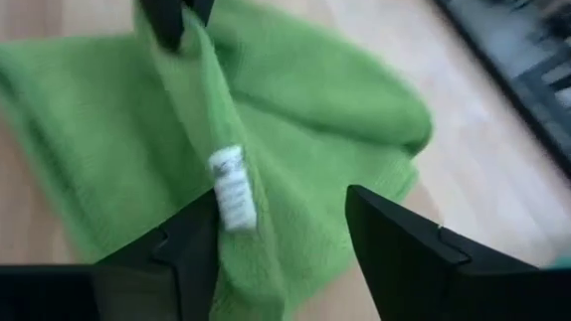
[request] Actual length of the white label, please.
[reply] It's about 0.9in long.
